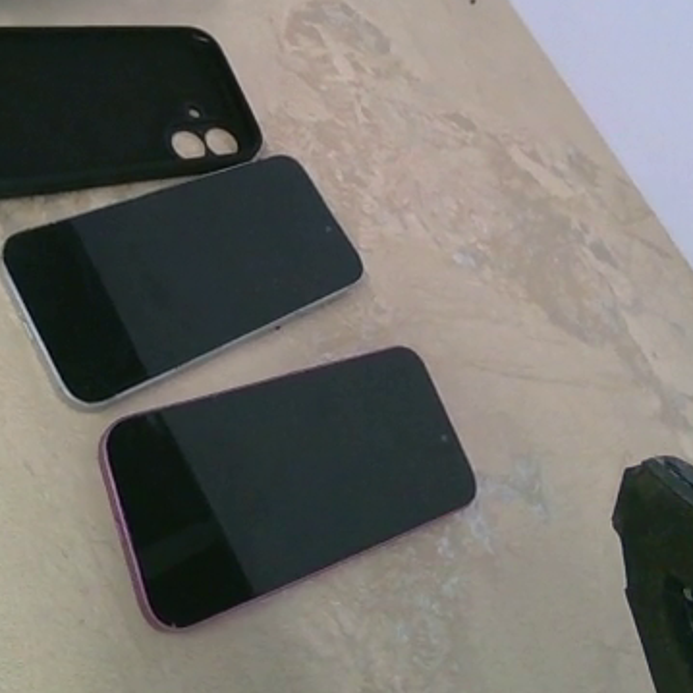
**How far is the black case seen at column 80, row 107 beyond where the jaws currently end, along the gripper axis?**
~236mm

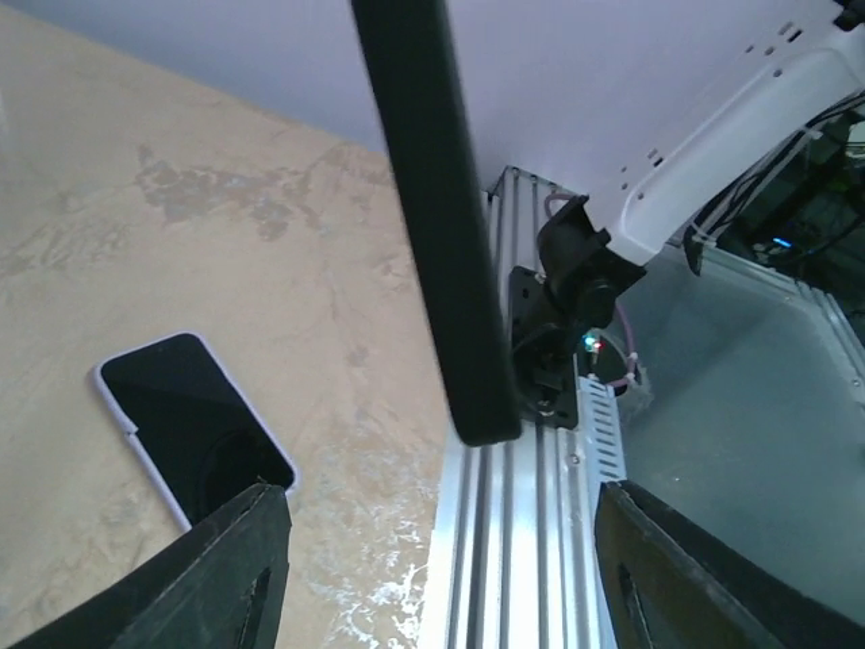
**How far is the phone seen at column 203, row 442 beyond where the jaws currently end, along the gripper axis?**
~207mm

